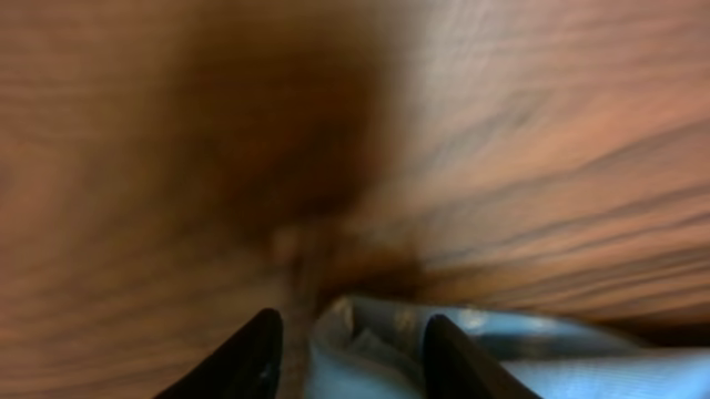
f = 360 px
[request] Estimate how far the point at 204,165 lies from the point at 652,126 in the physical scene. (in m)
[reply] roughly 0.111 m
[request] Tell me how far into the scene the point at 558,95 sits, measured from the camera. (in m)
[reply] roughly 0.085 m
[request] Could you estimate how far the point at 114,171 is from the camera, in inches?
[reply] roughly 3.7 in
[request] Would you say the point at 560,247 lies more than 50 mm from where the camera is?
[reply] yep
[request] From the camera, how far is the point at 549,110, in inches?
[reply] roughly 3.4 in
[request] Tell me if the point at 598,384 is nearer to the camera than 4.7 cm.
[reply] nope
